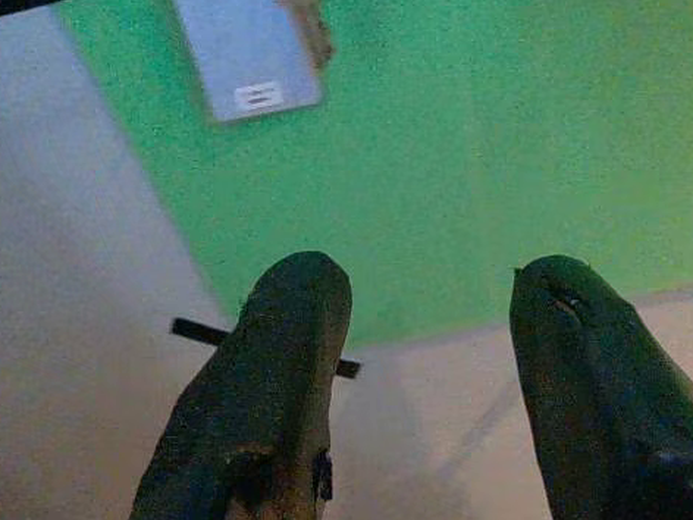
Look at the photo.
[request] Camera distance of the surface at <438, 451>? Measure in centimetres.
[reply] ~52.1 cm
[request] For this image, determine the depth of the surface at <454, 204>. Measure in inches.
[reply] ~13.4 in
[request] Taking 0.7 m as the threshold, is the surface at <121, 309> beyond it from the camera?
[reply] no
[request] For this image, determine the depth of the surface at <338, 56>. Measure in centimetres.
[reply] ~28.1 cm
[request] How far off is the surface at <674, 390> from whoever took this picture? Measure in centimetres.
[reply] ~6.4 cm
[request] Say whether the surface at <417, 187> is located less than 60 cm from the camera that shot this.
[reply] yes
